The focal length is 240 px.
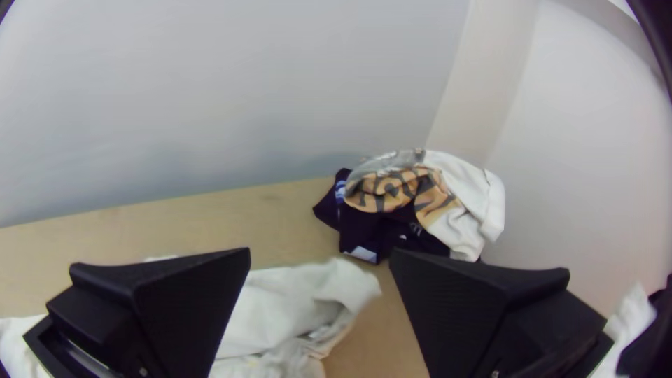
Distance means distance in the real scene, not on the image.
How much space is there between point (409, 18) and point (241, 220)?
58.3 cm

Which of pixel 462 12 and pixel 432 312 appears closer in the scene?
pixel 432 312

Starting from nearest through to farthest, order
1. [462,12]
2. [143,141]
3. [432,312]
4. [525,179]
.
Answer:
[432,312] → [143,141] → [462,12] → [525,179]

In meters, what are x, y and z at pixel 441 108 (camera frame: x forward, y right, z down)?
(0.713, 0.418, -0.292)

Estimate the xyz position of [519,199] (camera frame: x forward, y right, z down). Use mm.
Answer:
(1194, 1324, 40)

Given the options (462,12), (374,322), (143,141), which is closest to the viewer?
(374,322)

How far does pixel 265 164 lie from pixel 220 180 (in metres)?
0.100

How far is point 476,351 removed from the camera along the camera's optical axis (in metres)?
0.045

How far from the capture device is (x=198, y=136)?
14.98 inches

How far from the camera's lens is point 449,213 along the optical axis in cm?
30.0

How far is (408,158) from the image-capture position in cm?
33.5

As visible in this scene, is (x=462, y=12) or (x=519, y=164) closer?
(x=462, y=12)

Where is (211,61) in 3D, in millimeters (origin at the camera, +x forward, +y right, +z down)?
(317, -172, -210)

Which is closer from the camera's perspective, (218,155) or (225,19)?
(225,19)

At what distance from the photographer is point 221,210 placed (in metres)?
0.382

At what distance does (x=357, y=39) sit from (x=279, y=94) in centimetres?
20.4

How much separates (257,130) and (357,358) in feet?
1.337

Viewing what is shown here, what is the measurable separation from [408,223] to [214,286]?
306 millimetres

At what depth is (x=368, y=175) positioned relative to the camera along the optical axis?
0.312m

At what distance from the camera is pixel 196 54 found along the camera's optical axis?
0.296m

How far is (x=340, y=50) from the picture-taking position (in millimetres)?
423

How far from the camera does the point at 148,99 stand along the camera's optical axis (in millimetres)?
291

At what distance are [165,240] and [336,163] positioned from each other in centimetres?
43.4
